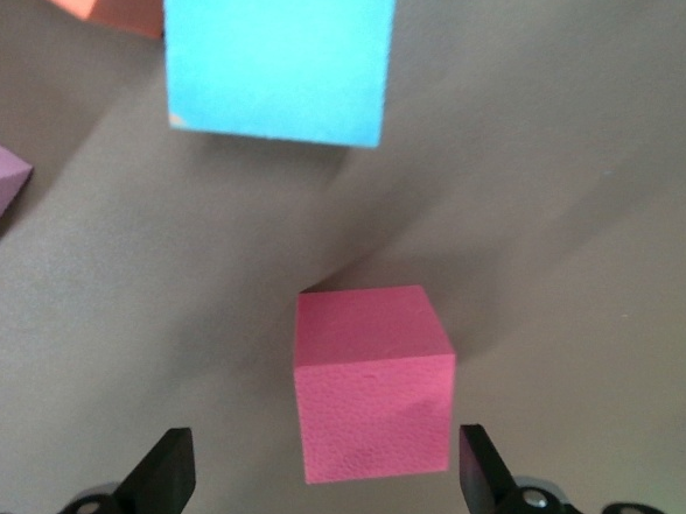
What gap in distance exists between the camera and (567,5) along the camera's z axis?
0.176 metres

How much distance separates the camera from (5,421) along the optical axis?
0.770ft

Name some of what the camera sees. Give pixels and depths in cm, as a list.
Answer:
- dark pink block (373,380): 16.8 cm

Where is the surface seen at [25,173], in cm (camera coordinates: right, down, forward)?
(-12.9, -3.4, 18.7)

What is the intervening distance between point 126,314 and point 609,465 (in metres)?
0.292

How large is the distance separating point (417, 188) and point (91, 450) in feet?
0.725

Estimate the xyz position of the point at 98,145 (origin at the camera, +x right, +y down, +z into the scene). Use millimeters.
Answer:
(-100, -46, 188)

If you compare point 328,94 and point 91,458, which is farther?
point 91,458

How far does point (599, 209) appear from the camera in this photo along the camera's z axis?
0.208 m

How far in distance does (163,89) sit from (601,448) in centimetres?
30.3

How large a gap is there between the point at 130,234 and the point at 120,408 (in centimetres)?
9.7

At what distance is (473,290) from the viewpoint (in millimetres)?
221

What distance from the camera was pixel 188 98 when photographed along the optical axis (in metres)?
0.129

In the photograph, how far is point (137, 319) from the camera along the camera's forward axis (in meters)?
0.218

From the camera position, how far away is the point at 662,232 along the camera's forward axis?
214mm

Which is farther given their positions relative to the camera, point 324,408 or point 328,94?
point 324,408

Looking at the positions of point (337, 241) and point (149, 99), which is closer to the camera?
point (149, 99)

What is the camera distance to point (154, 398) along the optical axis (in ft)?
0.768
